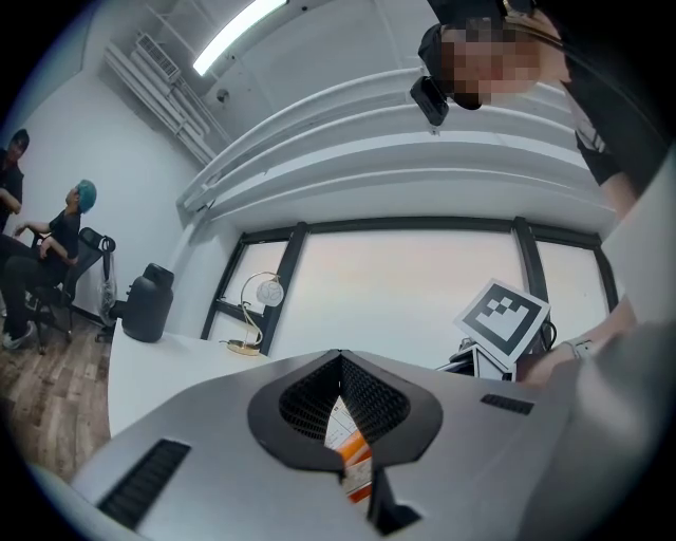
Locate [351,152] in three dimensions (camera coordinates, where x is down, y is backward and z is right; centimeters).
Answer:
(-78.6, -91.6, 8.5)

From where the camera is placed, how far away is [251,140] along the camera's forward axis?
2.838 ft

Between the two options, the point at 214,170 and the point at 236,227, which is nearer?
the point at 214,170

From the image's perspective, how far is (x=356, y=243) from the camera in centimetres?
117.7

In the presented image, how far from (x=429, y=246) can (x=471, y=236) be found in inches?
12.02

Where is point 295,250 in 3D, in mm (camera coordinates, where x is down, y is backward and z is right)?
(-166, -1304, -362)

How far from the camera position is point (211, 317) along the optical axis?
141.9 centimetres

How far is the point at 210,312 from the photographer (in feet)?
4.635

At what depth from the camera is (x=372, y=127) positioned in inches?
27.64

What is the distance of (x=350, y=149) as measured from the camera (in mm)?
925

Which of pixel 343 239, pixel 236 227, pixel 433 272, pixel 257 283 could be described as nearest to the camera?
pixel 433 272

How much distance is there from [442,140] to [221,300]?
89.41 inches

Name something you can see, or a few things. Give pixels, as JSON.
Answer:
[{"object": "pack", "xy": [351, 450]}]

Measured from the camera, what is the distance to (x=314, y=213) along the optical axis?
4.057 feet

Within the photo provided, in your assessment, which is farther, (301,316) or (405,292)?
(301,316)

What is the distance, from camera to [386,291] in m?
0.948

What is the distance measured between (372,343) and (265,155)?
1500 millimetres

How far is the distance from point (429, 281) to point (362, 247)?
1.666ft
